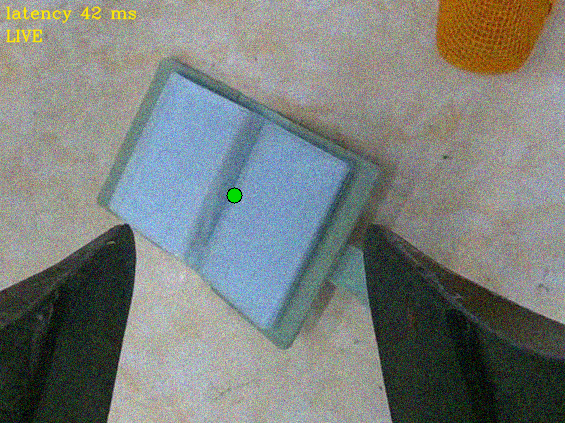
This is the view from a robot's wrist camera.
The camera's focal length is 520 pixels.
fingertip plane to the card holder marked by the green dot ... 92mm.
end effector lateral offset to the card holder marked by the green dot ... Left 12mm.
